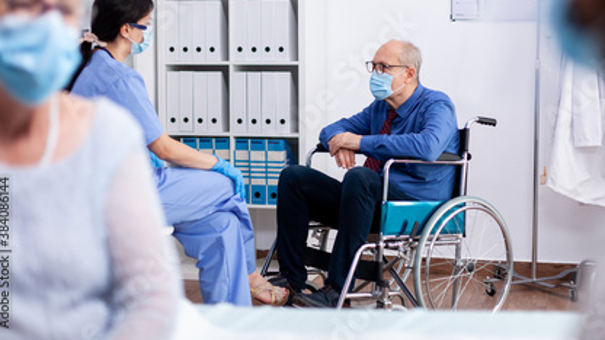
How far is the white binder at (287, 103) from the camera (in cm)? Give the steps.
Edges: (286, 71), (286, 135)
Actual span: about 28.4 cm
Apparent span = 135 - 71 = 64 px
Focal length: about 800 px
Depth = focal length * actual span / apparent span = 800 * 28.4 / 64 = 355.0 cm
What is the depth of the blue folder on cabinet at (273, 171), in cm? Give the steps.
Edges: (276, 139), (275, 205)
Actual span: about 29.3 cm
Apparent span = sqrt((276 - 275)^2 + (205 - 139)^2) = 66 px
Depth = focal length * actual span / apparent span = 800 * 29.3 / 66 = 355.2 cm
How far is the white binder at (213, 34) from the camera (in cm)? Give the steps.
Edges: (213, 0), (216, 62)
Actual span: about 28.2 cm
Apparent span = sqrt((216 - 213)^2 + (62 - 0)^2) = 62 px
Depth = focal length * actual span / apparent span = 800 * 28.2 / 62 = 363.9 cm
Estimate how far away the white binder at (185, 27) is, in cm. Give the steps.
Edges: (185, 0), (185, 62)
Actual span: about 28.1 cm
Apparent span = 62 - 0 = 62 px
Depth = focal length * actual span / apparent span = 800 * 28.1 / 62 = 362.6 cm
